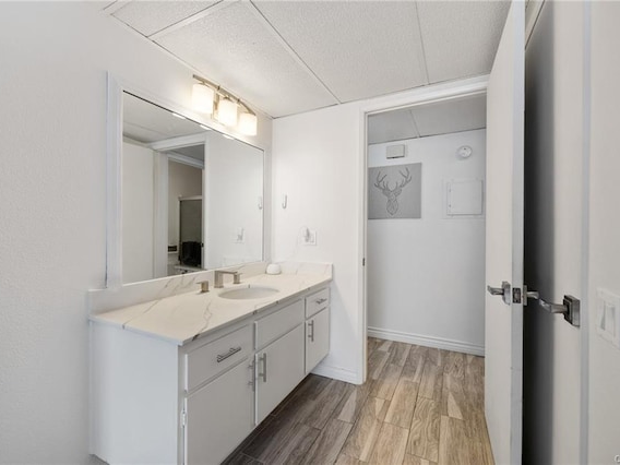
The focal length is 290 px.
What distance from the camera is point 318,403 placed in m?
1.97

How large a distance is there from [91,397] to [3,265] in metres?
0.67

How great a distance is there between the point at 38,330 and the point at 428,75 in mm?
2393

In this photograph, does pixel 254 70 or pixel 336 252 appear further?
pixel 336 252

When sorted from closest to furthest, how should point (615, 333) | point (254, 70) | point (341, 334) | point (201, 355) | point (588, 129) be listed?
point (615, 333), point (588, 129), point (201, 355), point (254, 70), point (341, 334)

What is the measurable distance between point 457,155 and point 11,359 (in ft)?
10.9

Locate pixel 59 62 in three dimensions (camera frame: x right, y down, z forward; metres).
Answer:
(-1.02, -0.69, 1.13)

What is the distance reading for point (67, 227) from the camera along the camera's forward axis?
45.4 inches

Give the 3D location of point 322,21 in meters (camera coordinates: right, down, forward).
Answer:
(0.06, -0.99, 1.35)

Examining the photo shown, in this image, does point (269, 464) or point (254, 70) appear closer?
point (269, 464)

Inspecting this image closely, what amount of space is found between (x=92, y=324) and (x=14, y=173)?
26.5 inches

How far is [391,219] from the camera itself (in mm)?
3182

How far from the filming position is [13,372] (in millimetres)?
1012

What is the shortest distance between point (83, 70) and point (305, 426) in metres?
2.16

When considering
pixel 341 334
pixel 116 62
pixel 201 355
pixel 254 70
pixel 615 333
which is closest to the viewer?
pixel 615 333

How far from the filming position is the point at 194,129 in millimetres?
1775

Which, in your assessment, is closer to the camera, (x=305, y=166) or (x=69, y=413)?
(x=69, y=413)

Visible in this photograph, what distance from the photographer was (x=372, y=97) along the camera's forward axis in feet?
7.07

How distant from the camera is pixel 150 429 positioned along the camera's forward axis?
1.08 meters

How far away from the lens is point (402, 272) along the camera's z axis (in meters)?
3.13

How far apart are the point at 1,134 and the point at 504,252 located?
197 centimetres

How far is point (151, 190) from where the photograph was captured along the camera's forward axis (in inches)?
60.6

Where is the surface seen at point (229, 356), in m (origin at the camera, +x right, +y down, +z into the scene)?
(-0.35, 0.54, 1.24)
